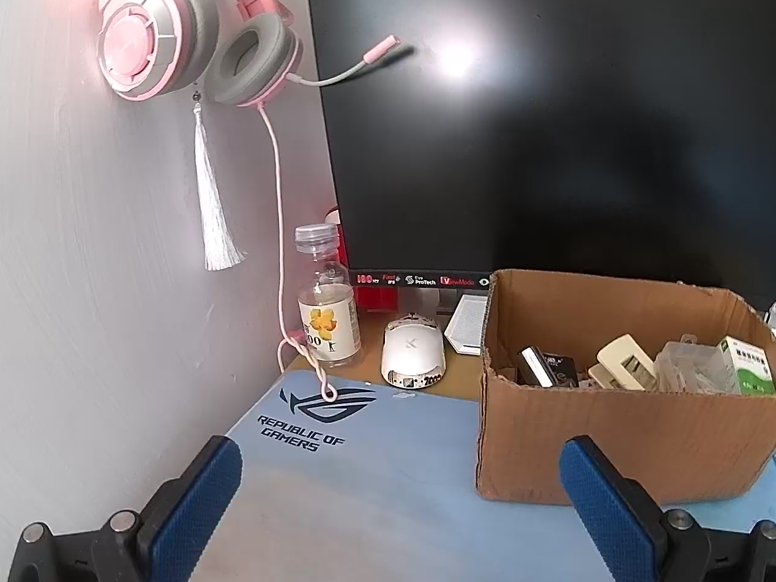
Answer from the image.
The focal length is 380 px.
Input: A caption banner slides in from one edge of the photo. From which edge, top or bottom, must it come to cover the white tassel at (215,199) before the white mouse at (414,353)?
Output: top
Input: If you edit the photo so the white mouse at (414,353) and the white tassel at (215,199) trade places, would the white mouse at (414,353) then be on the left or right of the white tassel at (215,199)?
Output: left
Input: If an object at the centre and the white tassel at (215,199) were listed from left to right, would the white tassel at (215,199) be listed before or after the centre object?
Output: before
